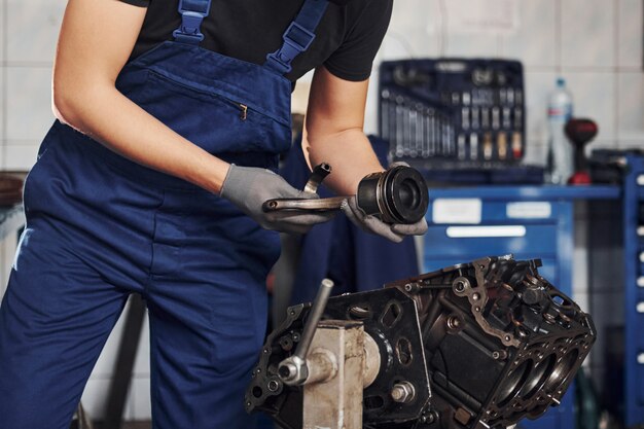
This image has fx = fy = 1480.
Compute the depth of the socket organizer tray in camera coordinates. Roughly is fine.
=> 4.2 metres
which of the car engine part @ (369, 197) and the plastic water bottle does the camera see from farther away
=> the plastic water bottle
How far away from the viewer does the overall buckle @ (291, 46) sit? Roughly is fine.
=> 2.2 metres
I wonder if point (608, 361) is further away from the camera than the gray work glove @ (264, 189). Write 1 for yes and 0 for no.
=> 1
